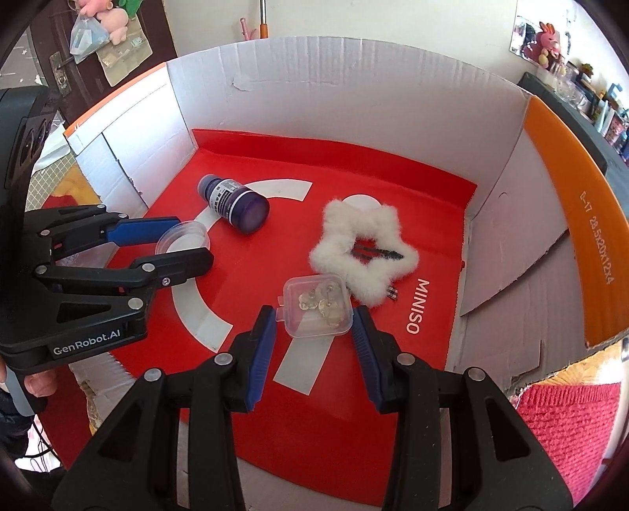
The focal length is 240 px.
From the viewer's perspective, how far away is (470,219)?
0.153 metres

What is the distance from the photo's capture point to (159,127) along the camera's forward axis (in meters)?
0.168

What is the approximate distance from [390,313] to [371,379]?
0.191 ft

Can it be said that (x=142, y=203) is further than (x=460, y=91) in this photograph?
Yes

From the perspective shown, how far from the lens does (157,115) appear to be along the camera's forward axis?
0.524 ft

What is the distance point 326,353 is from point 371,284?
0.143 feet

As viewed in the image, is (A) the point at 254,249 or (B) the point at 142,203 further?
(B) the point at 142,203

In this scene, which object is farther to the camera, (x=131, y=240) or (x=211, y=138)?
(x=211, y=138)

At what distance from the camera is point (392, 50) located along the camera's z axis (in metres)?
0.098

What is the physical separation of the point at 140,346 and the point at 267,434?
0.322 feet

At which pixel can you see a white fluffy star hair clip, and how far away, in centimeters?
(364, 256), 13.7 centimeters

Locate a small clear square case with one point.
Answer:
[317, 307]

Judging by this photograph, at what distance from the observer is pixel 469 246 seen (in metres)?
0.143

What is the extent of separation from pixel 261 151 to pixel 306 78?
3.10 inches

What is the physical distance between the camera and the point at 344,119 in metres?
0.149

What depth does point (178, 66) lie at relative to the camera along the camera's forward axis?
5.51 inches

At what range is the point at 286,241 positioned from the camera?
158 mm

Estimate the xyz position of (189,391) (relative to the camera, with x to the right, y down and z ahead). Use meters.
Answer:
(-0.041, 0.046, 0.062)

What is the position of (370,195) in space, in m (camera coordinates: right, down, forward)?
(0.042, -0.040, 0.172)
